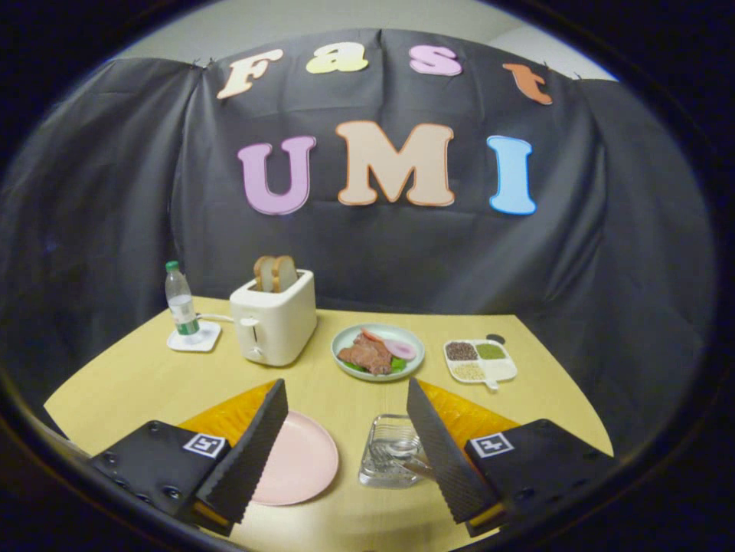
how far away is the spot at pixel (357, 433) from the camera in this shot
Answer in centimeters. Number only. 31.5
how far away is the spot at pixel (553, 384) from the camera in this shot
Answer in centimeters. Number only. 38.1
how far away is the spot at pixel (279, 461) from the camera in this shot
Answer in centimeters. Number only. 23.7
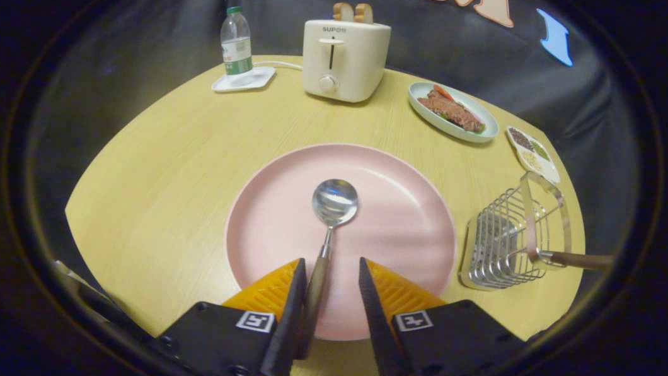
how far away is the spot at pixel (484, 59) from the camera in this shot
Answer in centimeters. Number only. 37.1
how far away is the spot at pixel (357, 235) from the camera in this shot
Answer in centimeters. Number only. 19.0
how far away is the spot at pixel (496, 83) from the camera in this shot
Answer in centimeters. Number only. 41.6
